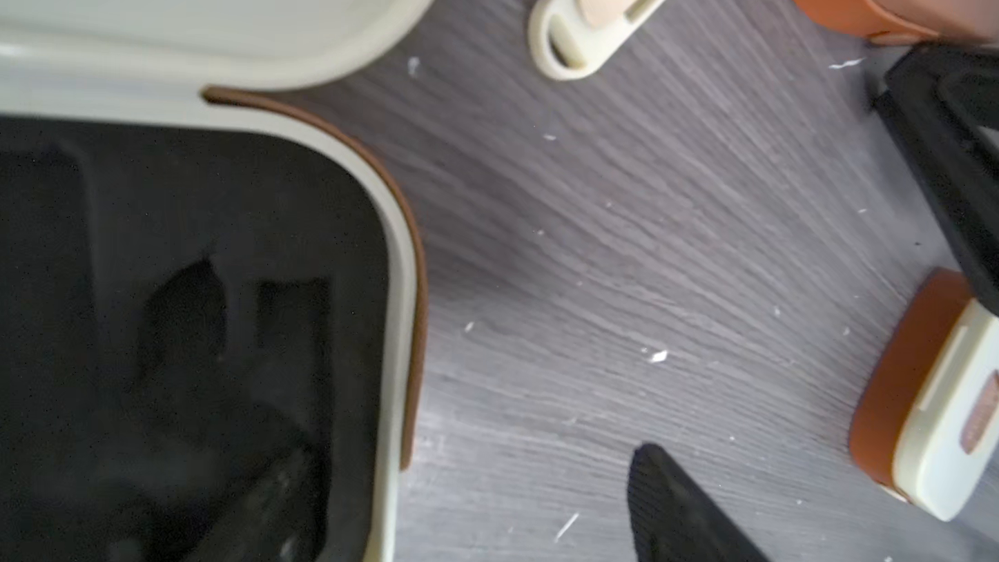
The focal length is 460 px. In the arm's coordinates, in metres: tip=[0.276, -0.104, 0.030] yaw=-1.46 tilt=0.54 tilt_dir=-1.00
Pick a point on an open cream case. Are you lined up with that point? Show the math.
Open cream case: pixel (396, 272)
Going straight down, the gripper lands at: (426, 422)
Offset right in the picture ≈ -0.008 m
Offset up in the picture ≈ 0.039 m
Picture right, in the arm's axes = (cos(yaw), sin(yaw)) = (cos(-1.46), sin(-1.46)) = (0.111, -0.994)
Picture up, in the arm's axes = (-sin(yaw), cos(yaw)) = (0.994, 0.111)
Move = offset right × picture right + offset up × picture up = -0.008 × (0.111, -0.994) + 0.039 × (0.994, 0.111) = (0.038, 0.012) m
New position = tip + move = (0.276, -0.104) + (0.038, 0.012) = (0.314, -0.092) m
Length of the move = √(0.038² + 0.012²) = 0.040 m
Lined up (within 0.02 m)? 0.040 ≥ 0.02, so no
